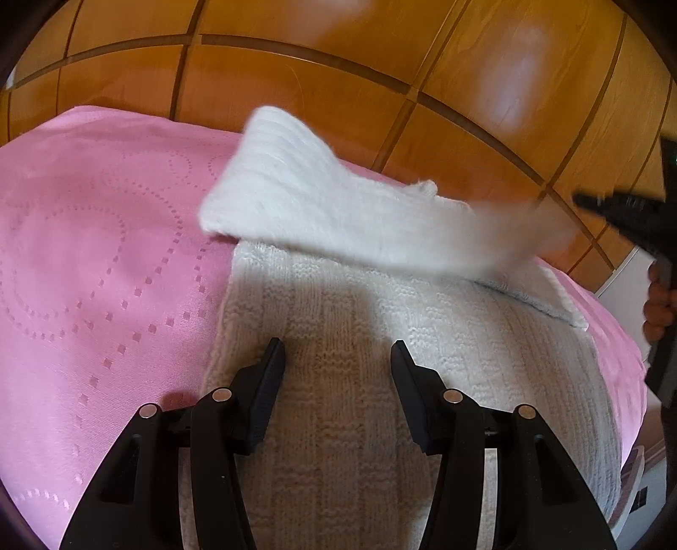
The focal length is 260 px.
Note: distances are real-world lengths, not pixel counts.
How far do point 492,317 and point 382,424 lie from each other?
0.140 m

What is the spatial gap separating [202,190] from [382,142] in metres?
0.306

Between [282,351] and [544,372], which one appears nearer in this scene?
[282,351]

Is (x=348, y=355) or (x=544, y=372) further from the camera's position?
(x=544, y=372)

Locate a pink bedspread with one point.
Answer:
(93,270)

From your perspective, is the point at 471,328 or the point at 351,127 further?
the point at 351,127

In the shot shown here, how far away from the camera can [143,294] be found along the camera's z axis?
110 millimetres

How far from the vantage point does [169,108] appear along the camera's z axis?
11.55 inches

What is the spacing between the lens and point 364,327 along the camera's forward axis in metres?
0.144

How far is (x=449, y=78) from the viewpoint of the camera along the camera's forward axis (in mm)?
285

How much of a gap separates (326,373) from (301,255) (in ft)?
0.265

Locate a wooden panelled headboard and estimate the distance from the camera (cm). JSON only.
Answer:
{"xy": [338, 72], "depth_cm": 29.1}

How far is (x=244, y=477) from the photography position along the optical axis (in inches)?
2.91

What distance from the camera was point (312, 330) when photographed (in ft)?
0.435

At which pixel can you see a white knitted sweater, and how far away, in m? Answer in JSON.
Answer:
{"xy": [381, 338], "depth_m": 0.143}

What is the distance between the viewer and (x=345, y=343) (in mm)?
134

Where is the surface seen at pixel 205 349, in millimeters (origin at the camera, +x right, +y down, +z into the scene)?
(-62, 32, 109)

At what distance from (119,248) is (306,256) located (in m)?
0.126

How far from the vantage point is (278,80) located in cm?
29.5

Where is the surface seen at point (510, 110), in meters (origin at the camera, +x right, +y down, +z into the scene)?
(0.308, -0.304, 0.306)
